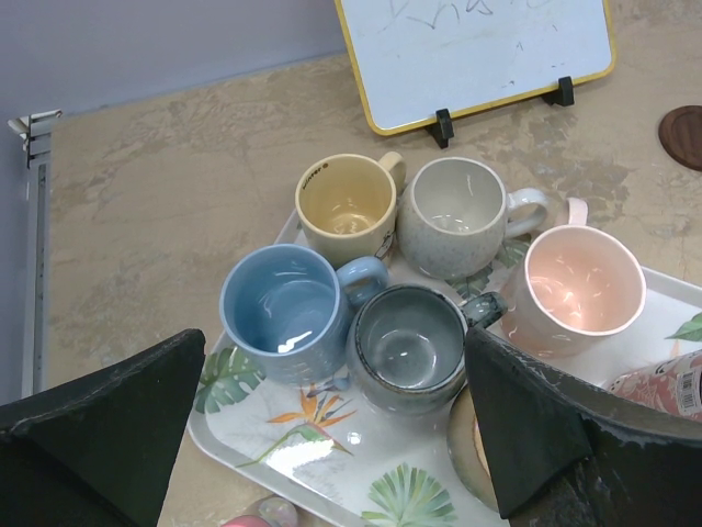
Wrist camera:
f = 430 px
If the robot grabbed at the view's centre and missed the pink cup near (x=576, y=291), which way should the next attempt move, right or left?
right

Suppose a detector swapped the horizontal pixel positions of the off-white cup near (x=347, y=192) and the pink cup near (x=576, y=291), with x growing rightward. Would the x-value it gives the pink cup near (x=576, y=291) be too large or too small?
too small

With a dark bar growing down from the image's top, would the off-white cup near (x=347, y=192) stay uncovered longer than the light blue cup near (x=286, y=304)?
no

